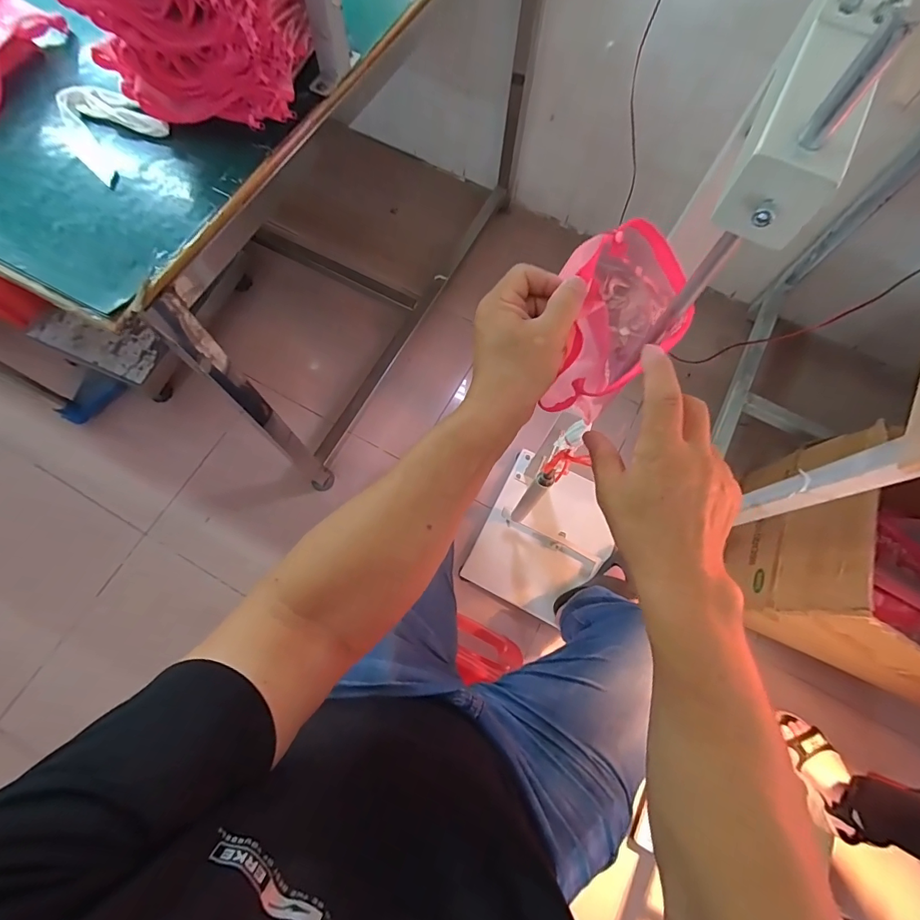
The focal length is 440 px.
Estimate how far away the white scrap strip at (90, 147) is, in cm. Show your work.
Edge pixels: (56, 94), (169, 134)
Real span ~ 14.5 cm
Span in the image = sqrt((169 - 56)**2 + (134 - 94)**2) = 120 px
Distance from the camera = focal length * real span / span in the image = 440 * 14.5 / 120 = 53.2 cm
